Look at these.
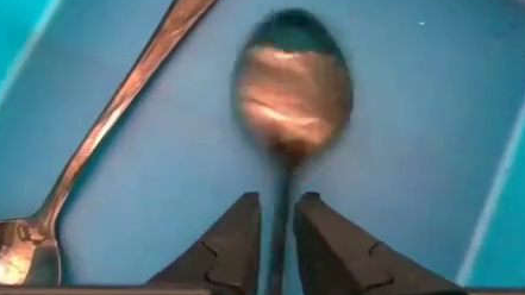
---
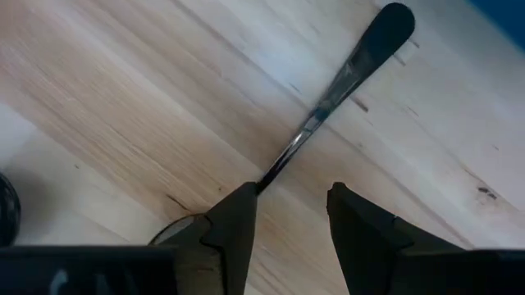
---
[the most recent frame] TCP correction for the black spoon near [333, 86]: right: 19 millimeters, then up: 40 millimeters
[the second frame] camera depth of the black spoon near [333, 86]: 117 millimeters
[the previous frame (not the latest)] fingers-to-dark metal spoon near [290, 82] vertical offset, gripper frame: up: 31 millimeters
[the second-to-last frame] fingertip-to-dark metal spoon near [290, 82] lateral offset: right: 5 millimeters
